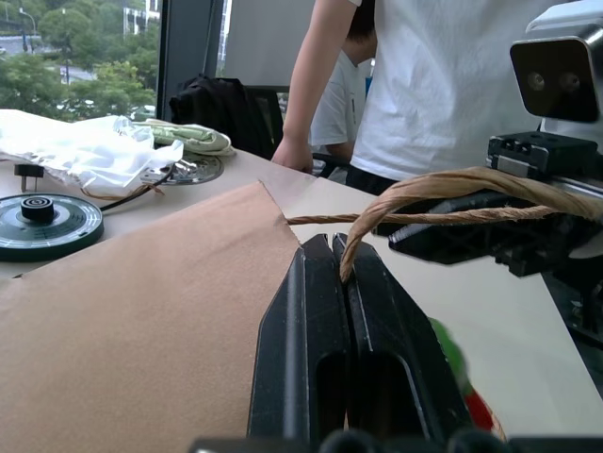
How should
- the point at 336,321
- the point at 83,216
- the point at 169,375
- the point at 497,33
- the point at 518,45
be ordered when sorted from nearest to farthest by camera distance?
the point at 336,321, the point at 169,375, the point at 518,45, the point at 83,216, the point at 497,33

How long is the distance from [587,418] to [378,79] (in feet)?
2.200

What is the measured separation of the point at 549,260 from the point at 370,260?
13.1 cm

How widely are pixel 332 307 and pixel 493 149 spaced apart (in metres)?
0.166

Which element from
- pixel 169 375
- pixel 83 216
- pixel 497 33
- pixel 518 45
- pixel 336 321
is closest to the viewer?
pixel 336 321

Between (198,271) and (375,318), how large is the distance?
8.9 centimetres

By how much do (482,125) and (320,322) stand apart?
0.752 metres

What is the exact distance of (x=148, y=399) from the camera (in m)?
0.110

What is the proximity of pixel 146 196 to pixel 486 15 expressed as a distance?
2.065 feet

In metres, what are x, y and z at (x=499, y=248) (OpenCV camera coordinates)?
(0.086, 0.009, 0.158)

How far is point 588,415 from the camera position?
307 mm

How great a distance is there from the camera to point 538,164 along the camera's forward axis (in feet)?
0.534

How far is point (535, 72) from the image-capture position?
0.563ft

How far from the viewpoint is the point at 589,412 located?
1.020 ft

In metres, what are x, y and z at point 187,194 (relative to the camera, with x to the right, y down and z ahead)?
(-0.163, -0.049, 0.541)

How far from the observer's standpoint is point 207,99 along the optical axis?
934mm

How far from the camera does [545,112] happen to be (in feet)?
0.591

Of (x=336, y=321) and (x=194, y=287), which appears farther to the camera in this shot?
(x=194, y=287)

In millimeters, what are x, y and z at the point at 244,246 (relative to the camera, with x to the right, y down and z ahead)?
(-21, 7, 140)

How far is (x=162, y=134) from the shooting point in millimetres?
656

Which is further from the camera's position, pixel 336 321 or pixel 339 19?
pixel 339 19

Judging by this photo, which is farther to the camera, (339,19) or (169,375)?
(339,19)

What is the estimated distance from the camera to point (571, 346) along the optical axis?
1.273 feet
